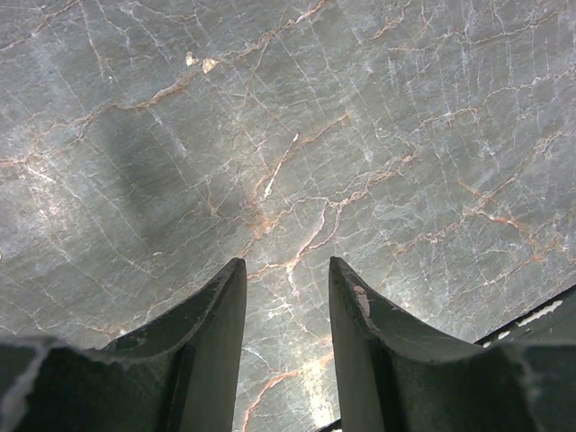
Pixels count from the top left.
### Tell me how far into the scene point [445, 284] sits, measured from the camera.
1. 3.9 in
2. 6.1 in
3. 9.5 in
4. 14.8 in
3.

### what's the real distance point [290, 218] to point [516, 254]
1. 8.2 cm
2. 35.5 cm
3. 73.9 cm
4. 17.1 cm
4.

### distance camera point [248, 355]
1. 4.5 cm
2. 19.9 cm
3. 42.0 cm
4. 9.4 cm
2.

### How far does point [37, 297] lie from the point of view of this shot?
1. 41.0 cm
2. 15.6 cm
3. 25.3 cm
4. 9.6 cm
2.

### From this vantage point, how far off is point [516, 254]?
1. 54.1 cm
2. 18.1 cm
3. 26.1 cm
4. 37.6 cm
3.

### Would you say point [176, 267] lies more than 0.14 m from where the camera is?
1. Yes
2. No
1.

